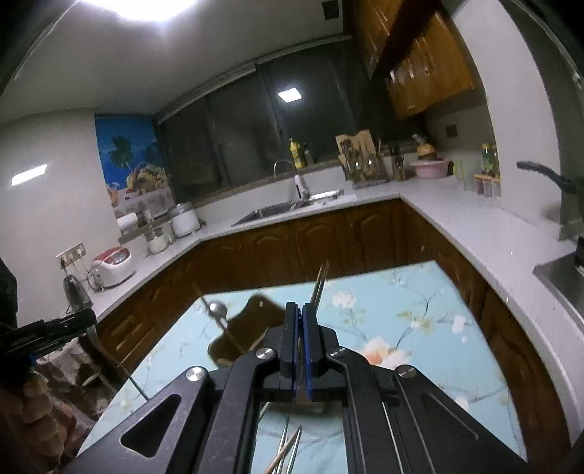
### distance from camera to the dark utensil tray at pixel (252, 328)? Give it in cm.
29.3 centimeters

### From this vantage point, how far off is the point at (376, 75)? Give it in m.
1.281 meters

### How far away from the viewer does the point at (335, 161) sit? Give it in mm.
1625 millimeters

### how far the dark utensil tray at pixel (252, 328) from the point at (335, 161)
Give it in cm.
159.2 centimeters

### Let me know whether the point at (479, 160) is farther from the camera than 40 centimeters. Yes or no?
Yes

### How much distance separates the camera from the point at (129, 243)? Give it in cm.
139.5 centimeters

